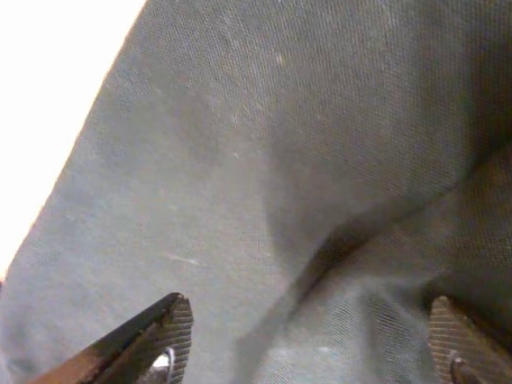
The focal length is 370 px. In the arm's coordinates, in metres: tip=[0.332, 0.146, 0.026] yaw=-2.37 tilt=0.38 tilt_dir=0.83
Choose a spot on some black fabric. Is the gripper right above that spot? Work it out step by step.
Black fabric: pixel (369, 146)
Where the gripper would land: (348, 241)
Gap right in the picture ≈ 0.004 m
Gap up in the picture ≈ 0.035 m
Picture right, in the arm's axes = (cos(yaw), sin(yaw)) = (cos(-2.37), sin(-2.37)) = (-0.717, -0.697)
Picture up, in the arm's axes = (-sin(yaw), cos(yaw)) = (0.697, -0.717)
Move = gap right × picture right + gap up × picture up = 0.004 × (-0.717, -0.697) + 0.035 × (0.697, -0.717) = (0.022, -0.028) m
New position = tip + move = (0.332, 0.146) + (0.022, -0.028) = (0.354, 0.118) m
Distance to move = √(0.022² + (-0.028)²) = 0.036 m
Lined up (within 0.02 m)? 0.036 ≥ 0.02, so no
